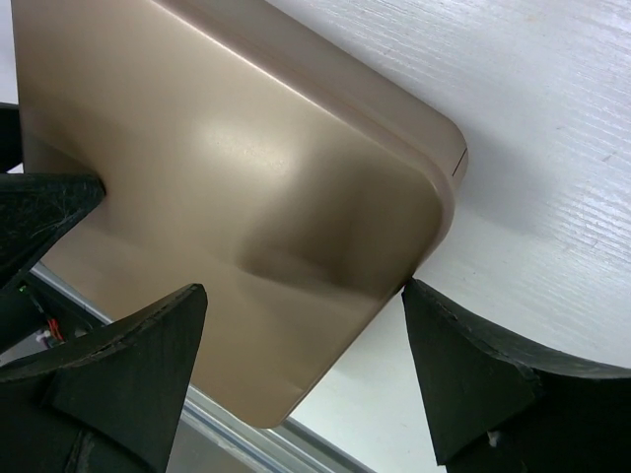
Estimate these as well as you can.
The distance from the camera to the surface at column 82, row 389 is 7.1 centimeters.
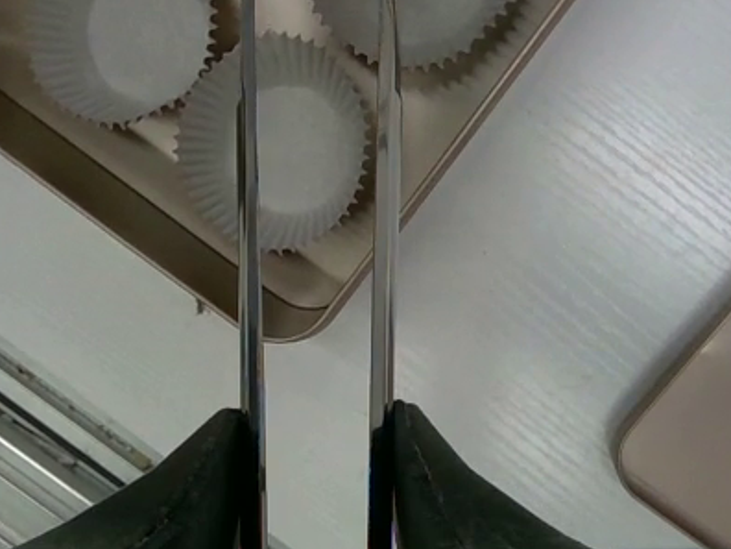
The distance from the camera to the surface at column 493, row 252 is 28.3 centimeters.
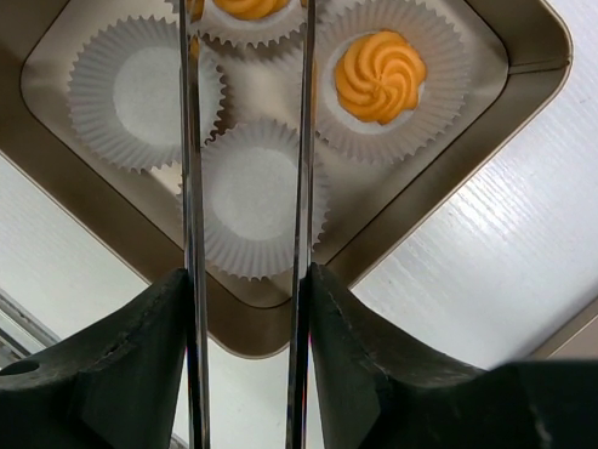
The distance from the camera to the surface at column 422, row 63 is 22.2 centimeters.
